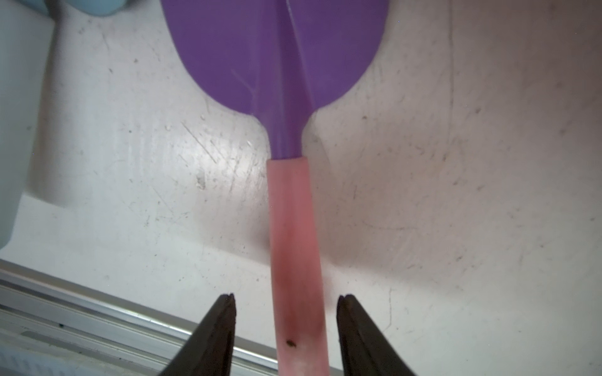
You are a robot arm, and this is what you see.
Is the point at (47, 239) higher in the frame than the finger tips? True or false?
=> true
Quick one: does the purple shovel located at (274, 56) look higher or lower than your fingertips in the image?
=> higher
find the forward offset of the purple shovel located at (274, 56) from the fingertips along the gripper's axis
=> 0.025 metres
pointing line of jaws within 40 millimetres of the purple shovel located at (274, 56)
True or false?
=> false
